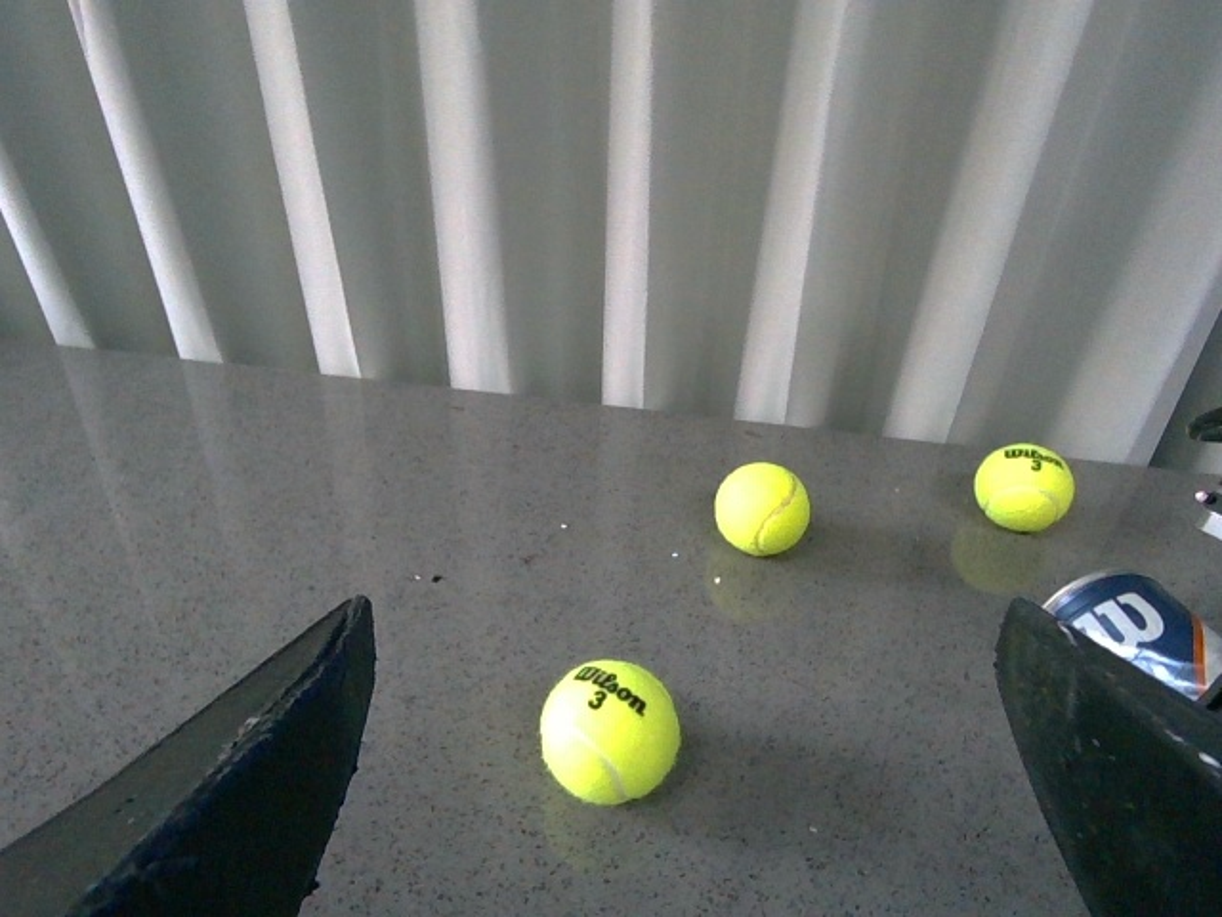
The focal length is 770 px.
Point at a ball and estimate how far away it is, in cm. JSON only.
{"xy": [608, 721], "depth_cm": 35.2}
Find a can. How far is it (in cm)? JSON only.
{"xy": [1121, 610], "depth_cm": 35.5}
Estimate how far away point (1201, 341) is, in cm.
62.2
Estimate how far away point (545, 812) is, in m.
0.371
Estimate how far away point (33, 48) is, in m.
0.670
